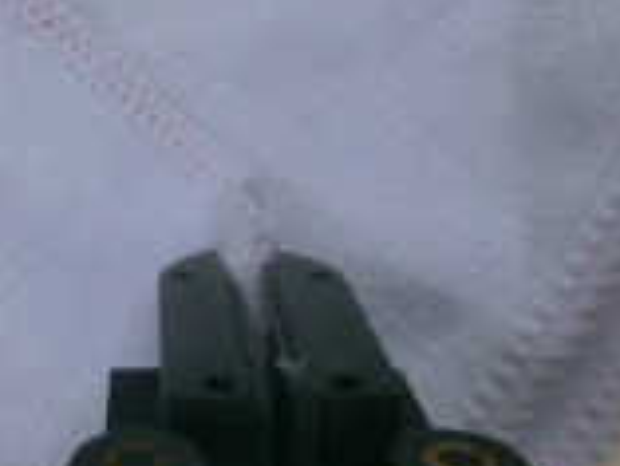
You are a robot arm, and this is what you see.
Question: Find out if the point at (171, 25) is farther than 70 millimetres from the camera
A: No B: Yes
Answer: B

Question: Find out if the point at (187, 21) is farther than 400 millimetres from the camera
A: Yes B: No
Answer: B

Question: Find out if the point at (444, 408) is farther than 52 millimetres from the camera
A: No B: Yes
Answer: B

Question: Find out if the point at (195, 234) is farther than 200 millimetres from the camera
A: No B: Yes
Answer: A

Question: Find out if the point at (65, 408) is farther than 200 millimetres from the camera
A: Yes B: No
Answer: B

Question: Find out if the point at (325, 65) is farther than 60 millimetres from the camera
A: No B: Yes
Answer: B

